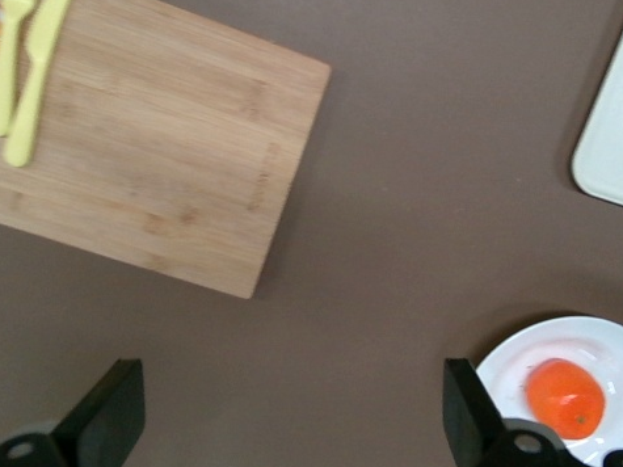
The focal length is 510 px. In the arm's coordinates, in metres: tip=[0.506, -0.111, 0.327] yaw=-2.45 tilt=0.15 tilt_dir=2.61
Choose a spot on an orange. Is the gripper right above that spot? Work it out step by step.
Orange: at (565, 398)
Going straight down, the gripper lands at: (297, 165)
Offset right in the image ≈ 0.258 m
Offset up in the image ≈ -0.233 m
Image right, in the arm's axes = (cos(yaw), sin(yaw)) = (cos(-2.45), sin(-2.45)) = (-0.770, -0.638)
Image up, in the arm's axes = (-sin(yaw), cos(yaw)) = (0.638, -0.770)
Move = offset right * image right + offset up * image up = 0.258 * (-0.770, -0.638) + (-0.233) * (0.638, -0.770) = (-0.347, 0.015) m
New position = tip + move = (0.506, -0.111) + (-0.347, 0.015) = (0.159, -0.096) m
Distance to move = sqrt((-0.347)^2 + 0.015^2) = 0.347 m
Lined up (within 0.02 m)? 0.347 >= 0.02, so no
